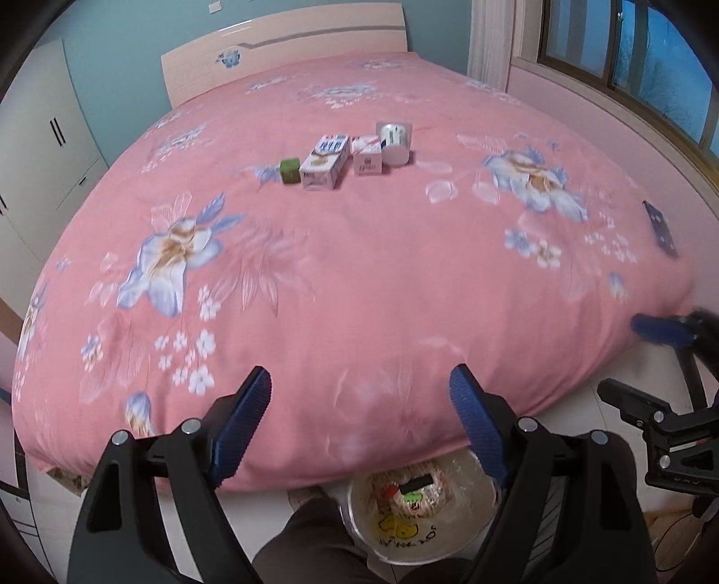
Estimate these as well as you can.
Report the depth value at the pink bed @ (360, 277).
0.278m, roughly.
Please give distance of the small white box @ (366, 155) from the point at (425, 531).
I'd say 0.704m.
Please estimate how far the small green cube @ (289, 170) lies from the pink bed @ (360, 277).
Estimated: 0.233m.
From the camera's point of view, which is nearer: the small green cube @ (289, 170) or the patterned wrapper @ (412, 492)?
The small green cube is the nearer one.
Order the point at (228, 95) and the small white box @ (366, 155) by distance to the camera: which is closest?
The small white box @ (366, 155) sits closer.
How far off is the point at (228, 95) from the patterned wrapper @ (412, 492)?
About 1.879m, straight-line.
